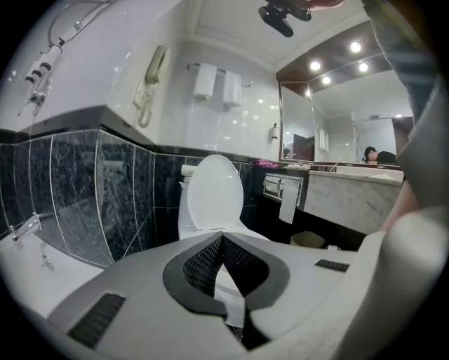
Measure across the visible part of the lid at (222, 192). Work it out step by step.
Physical size: about 34.8 cm
Endpoints: (187, 192), (242, 192)
Size in pixels = 242 - 187 = 55 px
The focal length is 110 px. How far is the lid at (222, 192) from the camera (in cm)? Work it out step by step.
Distance = focal length * physical size / size in pixels = 110 * 34.8 / 55 = 69.6 cm
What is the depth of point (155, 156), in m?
0.686
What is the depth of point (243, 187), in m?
0.974
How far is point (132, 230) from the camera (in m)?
0.352
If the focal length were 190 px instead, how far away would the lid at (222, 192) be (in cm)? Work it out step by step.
Distance = focal length * physical size / size in pixels = 190 * 34.8 / 55 = 120.2 cm
